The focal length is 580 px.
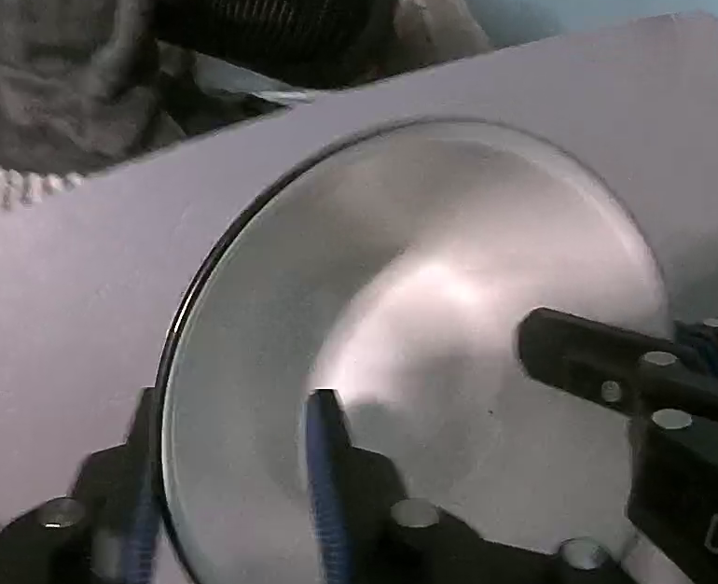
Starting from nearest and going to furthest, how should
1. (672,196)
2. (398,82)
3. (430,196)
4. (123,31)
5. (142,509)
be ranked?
(142,509) < (430,196) < (398,82) < (672,196) < (123,31)

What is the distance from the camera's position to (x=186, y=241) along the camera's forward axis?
20.6cm

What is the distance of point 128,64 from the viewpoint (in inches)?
13.42

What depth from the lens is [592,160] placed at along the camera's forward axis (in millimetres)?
253

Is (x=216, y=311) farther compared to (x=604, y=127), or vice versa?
(x=604, y=127)

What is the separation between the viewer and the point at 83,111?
14.40 inches

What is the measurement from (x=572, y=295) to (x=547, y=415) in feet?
0.110

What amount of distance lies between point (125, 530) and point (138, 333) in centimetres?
13.4

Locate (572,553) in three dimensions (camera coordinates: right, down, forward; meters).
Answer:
(0.032, 0.037, 0.073)

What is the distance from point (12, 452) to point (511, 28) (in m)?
0.540

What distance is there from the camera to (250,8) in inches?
12.12

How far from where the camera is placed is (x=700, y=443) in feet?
0.248

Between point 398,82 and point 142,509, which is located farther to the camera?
point 398,82

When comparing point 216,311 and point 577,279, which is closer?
point 216,311

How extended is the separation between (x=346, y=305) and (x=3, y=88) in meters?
0.380

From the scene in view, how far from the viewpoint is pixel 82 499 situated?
80 millimetres

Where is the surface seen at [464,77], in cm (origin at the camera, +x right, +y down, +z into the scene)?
(5.0, -9.2, 23.6)

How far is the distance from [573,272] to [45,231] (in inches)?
7.18

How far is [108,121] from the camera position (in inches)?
14.47

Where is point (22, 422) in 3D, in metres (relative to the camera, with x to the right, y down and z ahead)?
(-0.125, 0.052, 0.186)

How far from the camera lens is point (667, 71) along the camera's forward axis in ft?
0.894

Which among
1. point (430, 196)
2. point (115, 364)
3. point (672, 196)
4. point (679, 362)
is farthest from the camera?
point (672, 196)

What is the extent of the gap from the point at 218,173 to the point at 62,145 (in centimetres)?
24.4
